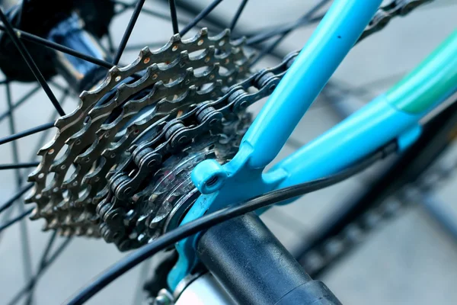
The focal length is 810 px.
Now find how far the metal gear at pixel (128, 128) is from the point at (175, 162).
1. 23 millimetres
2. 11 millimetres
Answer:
1
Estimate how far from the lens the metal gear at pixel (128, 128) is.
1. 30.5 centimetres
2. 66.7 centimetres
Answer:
1
